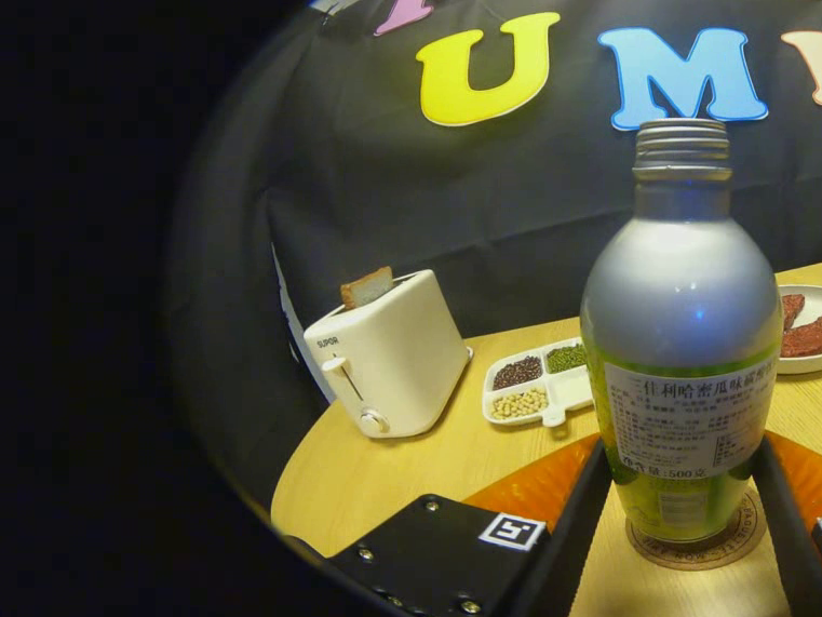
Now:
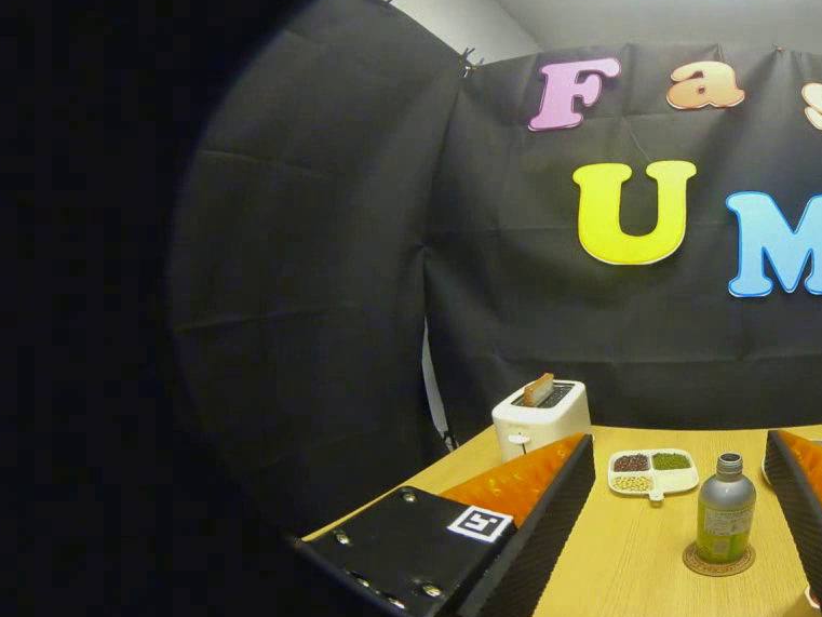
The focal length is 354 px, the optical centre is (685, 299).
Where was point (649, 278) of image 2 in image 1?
[511, 132]
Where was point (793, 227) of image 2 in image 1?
[683, 56]
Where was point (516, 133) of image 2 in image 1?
[362, 44]
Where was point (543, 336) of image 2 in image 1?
[392, 236]
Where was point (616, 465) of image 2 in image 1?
[495, 381]
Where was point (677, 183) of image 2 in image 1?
[537, 31]
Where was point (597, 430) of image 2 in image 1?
[477, 342]
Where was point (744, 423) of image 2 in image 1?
hidden
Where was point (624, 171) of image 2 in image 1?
[475, 35]
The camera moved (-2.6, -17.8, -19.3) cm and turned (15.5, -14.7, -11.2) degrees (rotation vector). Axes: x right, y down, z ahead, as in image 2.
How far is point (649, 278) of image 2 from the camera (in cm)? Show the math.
Match in image 1: (511, 132)
Lens distortion: too large to triangulate
Depth ≈ 85.9 cm
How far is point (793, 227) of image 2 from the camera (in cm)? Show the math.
Match in image 1: (683, 56)
Lens distortion: too large to triangulate
Depth ≈ 87.3 cm
